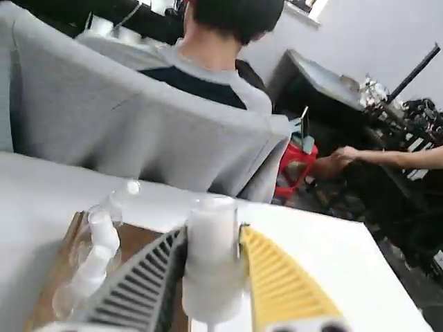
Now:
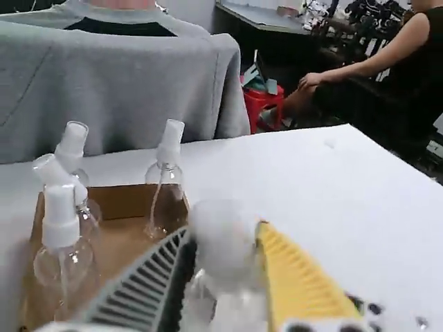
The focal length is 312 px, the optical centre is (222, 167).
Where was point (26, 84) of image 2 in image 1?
[104, 112]
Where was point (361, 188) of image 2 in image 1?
[351, 302]
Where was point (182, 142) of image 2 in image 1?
[209, 191]
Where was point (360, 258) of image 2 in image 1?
out of view
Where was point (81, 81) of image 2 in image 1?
[148, 123]
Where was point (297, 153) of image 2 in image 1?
[306, 243]
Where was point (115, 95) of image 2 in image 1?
[171, 141]
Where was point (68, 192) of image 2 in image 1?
[111, 259]
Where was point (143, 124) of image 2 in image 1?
[183, 170]
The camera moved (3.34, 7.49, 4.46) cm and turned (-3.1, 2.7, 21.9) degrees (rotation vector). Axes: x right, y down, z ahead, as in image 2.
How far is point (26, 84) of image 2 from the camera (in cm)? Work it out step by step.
Match in image 1: (104, 112)
Lens distortion: small
With the camera's turn undone = (104, 112) rotated by (3.1, -2.7, -21.9) degrees = (71, 146)
Parallax in y = 146 − 84 = 62 px
Pixels from centre = 146 − 167 = -21 px
Depth = (focal length × move down − pixels from centre × move ahead) / parallax = (312 × 7.49 − (-21) × 4.46) / 62 = (2336.88 − (-93.66)) / 62 = 2430.54 / 62 = 39.2 cm
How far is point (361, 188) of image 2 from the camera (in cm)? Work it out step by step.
Match in image 1: (351, 302)
Lens distortion: small
With the camera's turn undone = (351, 302) rotated by (3.1, -2.7, -21.9) degrees = (368, 228)
Parallax in y = 228 − 188 = 40 px
Pixels from centre = 228 − 167 = 61 px
Depth = (focal length × move down − pixels from centre × move ahead) / parallax = (312 × 7.49 − 61 × 4.46) / 40 = (2336.88 − 272.06) / 40 = 2064.82 / 40 = 51.6 cm
